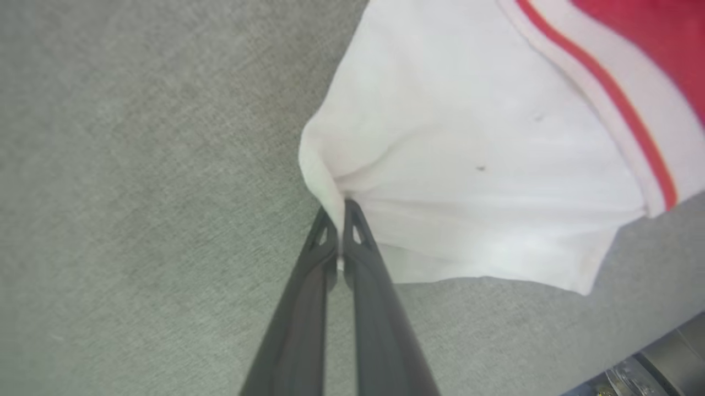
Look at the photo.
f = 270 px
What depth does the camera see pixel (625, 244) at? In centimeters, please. It's roughly 12.1 centimeters from the lens.
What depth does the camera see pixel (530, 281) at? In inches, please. The depth is 4.9 inches.
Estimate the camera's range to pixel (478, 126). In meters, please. The camera is 0.101 meters from pixel (478, 126).
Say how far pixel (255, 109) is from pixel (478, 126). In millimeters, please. My estimate is 84 millimeters.
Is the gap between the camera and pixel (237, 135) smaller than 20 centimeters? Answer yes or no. yes
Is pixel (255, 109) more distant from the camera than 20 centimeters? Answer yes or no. no
